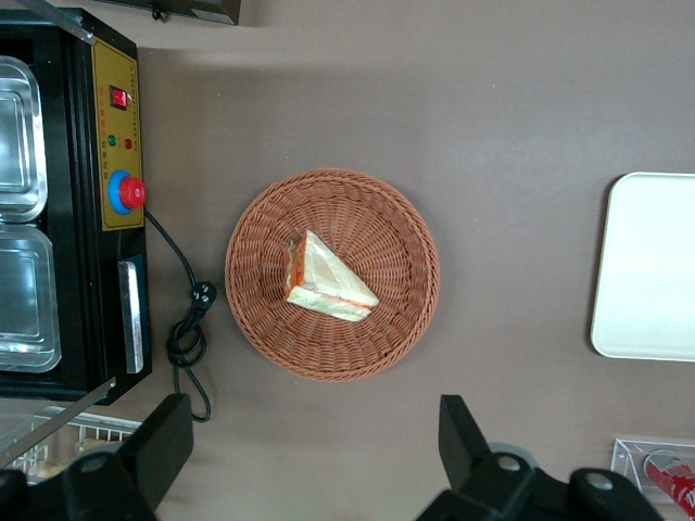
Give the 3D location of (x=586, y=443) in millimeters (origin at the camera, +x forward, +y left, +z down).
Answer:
(642, -363, 272)

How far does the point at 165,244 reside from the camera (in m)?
0.634

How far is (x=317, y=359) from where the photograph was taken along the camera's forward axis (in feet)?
2.009

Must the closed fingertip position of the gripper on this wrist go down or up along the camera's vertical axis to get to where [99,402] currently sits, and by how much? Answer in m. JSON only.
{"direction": "down", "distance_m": 0.123}

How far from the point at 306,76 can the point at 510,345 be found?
48.8cm

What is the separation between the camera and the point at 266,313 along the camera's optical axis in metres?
0.619

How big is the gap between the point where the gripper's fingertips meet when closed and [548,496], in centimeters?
8.8

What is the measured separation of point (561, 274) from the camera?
0.604m

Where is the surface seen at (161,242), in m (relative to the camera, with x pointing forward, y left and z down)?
(0.634, 0.286, -0.036)

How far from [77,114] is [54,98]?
1.05 inches

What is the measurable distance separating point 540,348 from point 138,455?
61.9 centimetres

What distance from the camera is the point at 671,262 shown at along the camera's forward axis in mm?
589

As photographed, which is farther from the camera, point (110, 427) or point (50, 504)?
point (110, 427)

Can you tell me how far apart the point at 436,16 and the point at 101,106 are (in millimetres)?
443

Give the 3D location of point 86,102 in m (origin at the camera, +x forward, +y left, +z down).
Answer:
(0.485, 0.306, -0.190)

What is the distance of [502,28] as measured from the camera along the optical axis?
1.829ft

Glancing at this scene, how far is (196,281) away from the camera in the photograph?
636mm

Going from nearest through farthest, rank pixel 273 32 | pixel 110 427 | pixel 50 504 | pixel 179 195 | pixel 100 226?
pixel 50 504
pixel 100 226
pixel 273 32
pixel 179 195
pixel 110 427

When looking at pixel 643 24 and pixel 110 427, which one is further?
pixel 110 427

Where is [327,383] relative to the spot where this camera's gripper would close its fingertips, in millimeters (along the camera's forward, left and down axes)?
(491, 24, 130)

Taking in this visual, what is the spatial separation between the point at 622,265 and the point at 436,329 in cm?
27.8

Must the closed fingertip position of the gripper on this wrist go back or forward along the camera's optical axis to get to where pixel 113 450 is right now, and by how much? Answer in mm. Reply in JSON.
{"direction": "back", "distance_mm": 52}

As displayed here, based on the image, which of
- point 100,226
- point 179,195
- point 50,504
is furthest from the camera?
point 179,195

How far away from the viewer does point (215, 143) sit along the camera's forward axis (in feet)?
1.987

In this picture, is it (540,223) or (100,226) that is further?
(540,223)

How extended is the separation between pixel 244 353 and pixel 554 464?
0.511m

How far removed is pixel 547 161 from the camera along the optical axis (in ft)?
1.904
